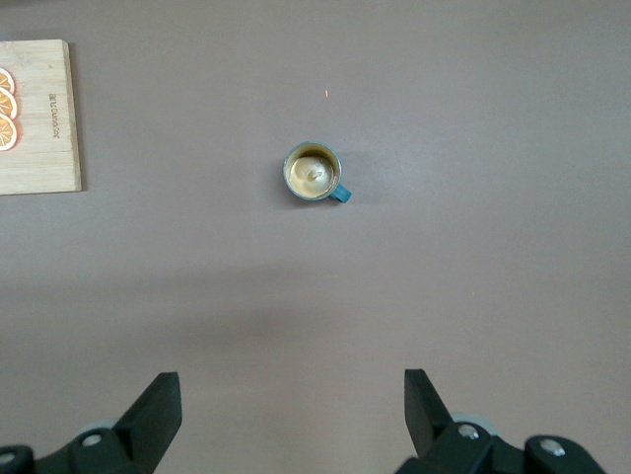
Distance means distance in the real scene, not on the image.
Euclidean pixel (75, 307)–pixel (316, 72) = 0.568 m
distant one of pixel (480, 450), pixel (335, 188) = pixel (335, 188)
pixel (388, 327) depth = 0.651 m
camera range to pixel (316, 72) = 0.614 m
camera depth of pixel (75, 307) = 0.649 m
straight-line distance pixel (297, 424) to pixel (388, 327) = 0.235 m
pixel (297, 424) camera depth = 0.666 m
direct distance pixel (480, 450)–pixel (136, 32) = 0.724 m
